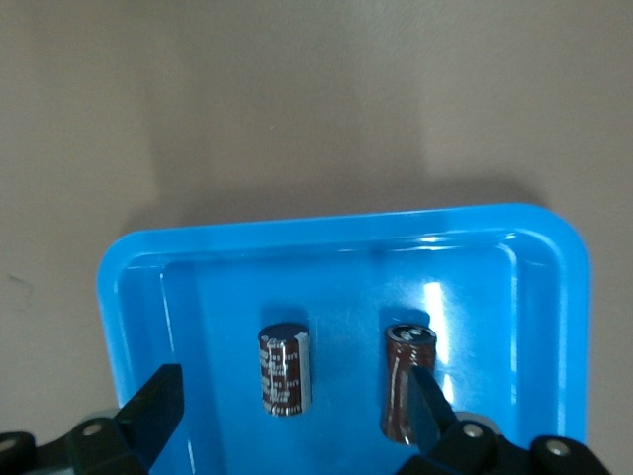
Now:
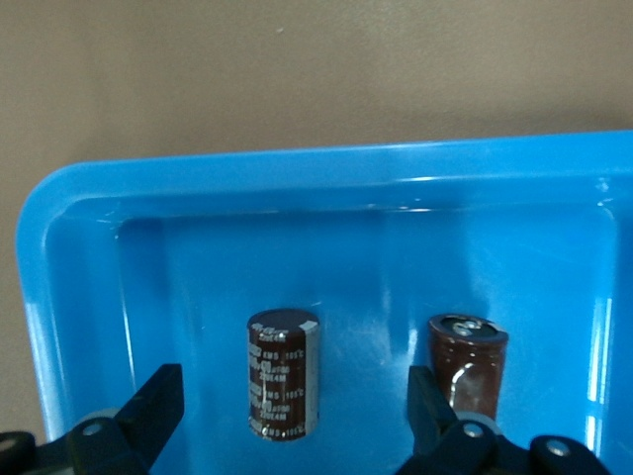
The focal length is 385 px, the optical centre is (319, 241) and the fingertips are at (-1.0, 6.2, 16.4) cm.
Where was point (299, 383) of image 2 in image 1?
[295, 376]
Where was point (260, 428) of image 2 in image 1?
[270, 408]
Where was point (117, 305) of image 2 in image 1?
[164, 322]
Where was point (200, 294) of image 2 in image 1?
[223, 313]
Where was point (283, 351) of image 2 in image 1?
[283, 355]
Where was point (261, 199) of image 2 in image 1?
[265, 250]
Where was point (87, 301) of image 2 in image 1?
[144, 321]
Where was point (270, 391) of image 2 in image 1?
[275, 382]
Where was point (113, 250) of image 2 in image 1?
[160, 285]
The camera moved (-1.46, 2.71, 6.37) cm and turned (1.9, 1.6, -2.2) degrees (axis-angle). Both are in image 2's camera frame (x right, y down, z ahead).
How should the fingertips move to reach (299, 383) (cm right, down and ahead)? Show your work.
Match in image 1: (295, 376)
Lens distortion: small
Without the rotation = (295, 376) rotated by (-1.9, -1.6, 2.2) degrees = (278, 390)
Shift in x = 278 − 299 = -21 px
Pixels from centre = 278 − 319 = -41 px
Depth = (focal length × move right − pixels from centre × move ahead) / shift = (385 × (-1.46) − (-41) × 6.37) / (-21) = (-562.1 − (-261.17)) / (-21) = -300.93 / (-21) = 14.3 cm
Right of the camera = (x − centre x) × depth / focal length = (299 − 319) × 14.3 / 385 = -0.7 cm
Down from the camera = (y − centre y) × depth / focal length = (383 − 241) × 14.3 / 385 = 5.3 cm
Offset = (right, down, depth) − fingertips = (-0.7, 5.3, 14.3) − (-1.0, 6.2, 16.4) = (0.3, -0.9, -2.1) cm
If I closed now, would that point be between the fingertips? maybe
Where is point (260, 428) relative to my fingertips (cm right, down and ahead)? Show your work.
Match in image 1: (270, 408)
Lens distortion: small
Without the rotation = (270, 408) rotated by (-1.9, -1.6, 2.2) degrees = (251, 422)
Shift in x = 251 − 260 = -9 px, too small to triangulate
Depth by eye ≈ 15.5 cm
Right of the camera = (x − centre x) × depth / focal length = (260 − 319) × 15.5 / 385 = -2.4 cm
Down from the camera = (y − centre y) × depth / focal length = (428 − 241) × 15.5 / 385 = 7.5 cm
Offset = (right, down, depth) − fingertips = (-2.4, 7.5, 15.5) − (-1.0, 6.2, 16.4) = (-1.4, 1.3, -0.9) cm
If I closed now, would that point be between the fingertips? maybe
